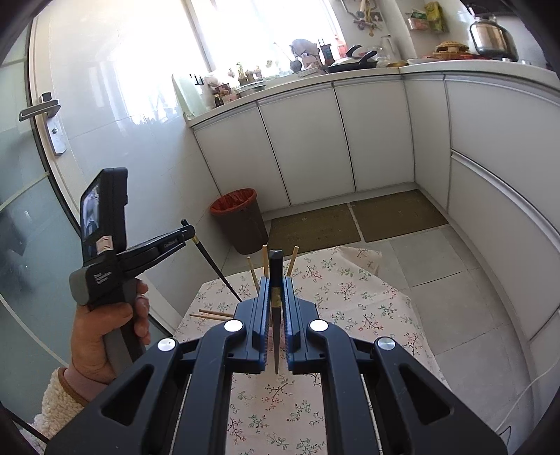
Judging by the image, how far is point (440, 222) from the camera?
885mm

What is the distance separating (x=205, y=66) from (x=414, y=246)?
1909 millimetres

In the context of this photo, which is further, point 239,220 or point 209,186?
point 209,186

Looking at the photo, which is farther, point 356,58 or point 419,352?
point 356,58

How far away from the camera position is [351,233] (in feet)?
3.500

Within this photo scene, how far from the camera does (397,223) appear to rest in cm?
100.4

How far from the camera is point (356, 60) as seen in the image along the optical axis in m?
0.885

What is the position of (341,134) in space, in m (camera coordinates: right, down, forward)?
(0.345, -0.509, 1.027)

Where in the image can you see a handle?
(40, 108)

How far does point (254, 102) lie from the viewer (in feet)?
3.167

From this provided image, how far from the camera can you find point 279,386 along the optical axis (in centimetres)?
34.8

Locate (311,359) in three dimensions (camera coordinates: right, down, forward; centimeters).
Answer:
(1.2, 4.2, 6.1)

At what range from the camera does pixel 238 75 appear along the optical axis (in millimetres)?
1342

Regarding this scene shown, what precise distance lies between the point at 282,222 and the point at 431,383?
131.3cm

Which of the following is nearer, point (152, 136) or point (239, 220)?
point (152, 136)

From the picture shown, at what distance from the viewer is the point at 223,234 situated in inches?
49.49

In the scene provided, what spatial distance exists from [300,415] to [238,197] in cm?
111.1

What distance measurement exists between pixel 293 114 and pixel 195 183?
624mm
